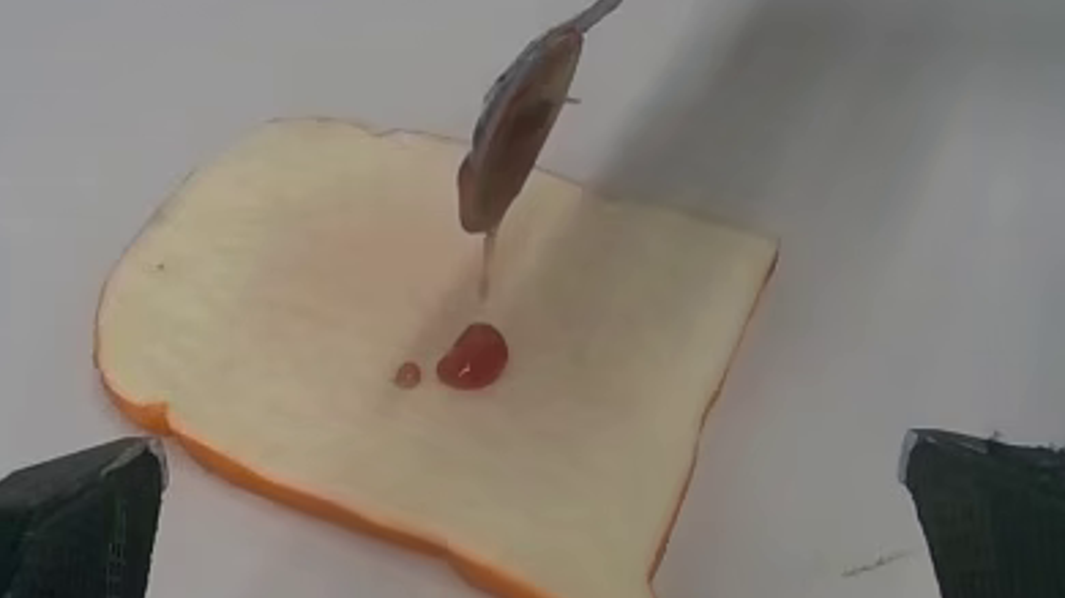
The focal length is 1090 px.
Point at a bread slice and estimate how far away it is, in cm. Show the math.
Position in the image: (312, 266)
Edges: (125, 259), (695, 446)
Size in the image = √((695 - 125)² + (446 - 259)²) = 600 px
Physical size ≈ 13.2 cm
Depth = focal length × physical size / size in the image = 1090 × 13.2 / 600 = 24.0 cm
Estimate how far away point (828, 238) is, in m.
0.27
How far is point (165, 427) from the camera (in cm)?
22.4
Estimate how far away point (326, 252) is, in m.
0.25
